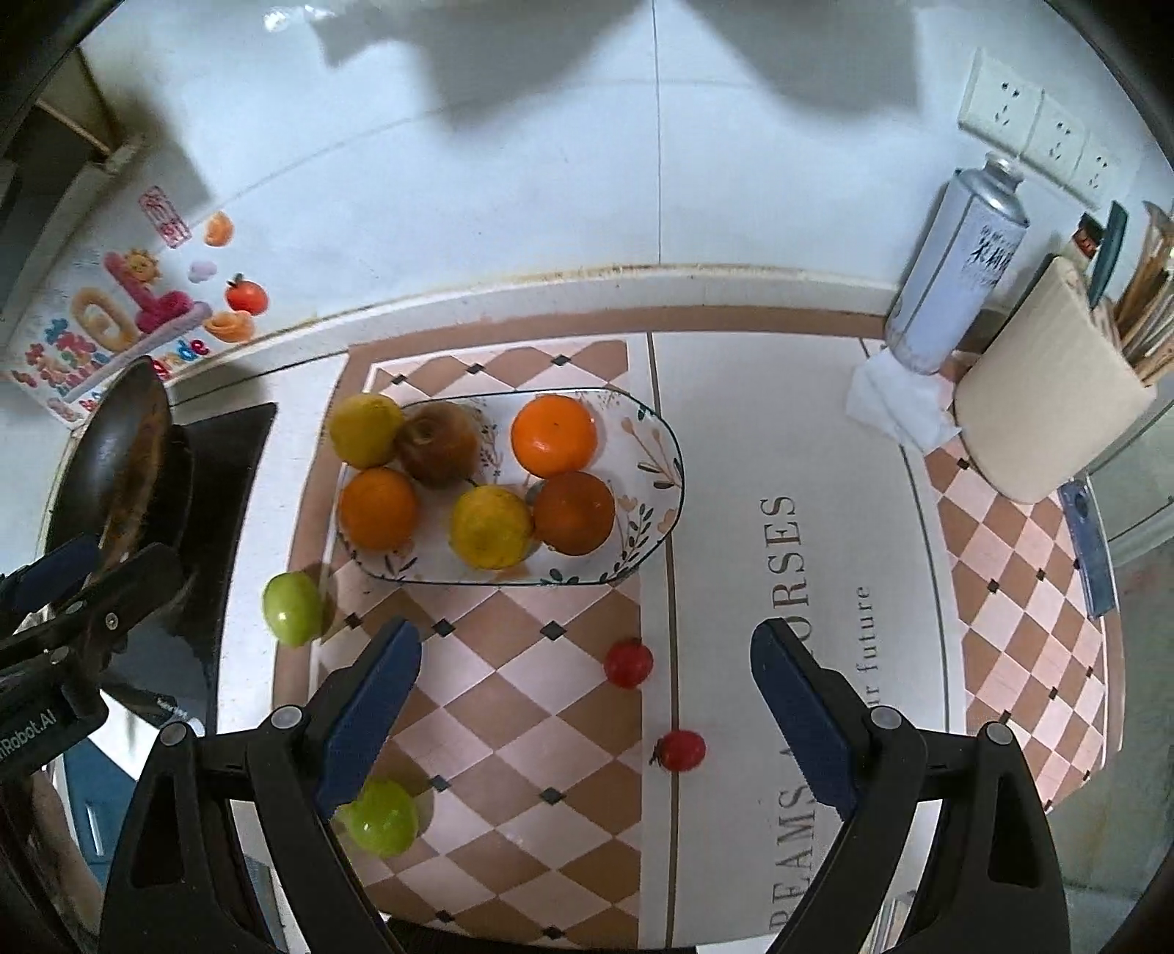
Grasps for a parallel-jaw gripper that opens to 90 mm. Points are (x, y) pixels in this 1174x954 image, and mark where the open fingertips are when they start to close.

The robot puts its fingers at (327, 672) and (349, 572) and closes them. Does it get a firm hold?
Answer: No

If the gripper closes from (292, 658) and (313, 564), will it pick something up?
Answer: Yes

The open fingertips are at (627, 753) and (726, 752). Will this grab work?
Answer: Yes

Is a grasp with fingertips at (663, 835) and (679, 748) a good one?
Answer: No

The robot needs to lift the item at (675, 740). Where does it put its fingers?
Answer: [[676, 715], [678, 782]]

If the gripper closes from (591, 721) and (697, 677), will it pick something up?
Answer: No

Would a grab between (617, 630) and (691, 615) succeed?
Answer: No

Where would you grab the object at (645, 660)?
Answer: [[591, 675], [666, 656]]

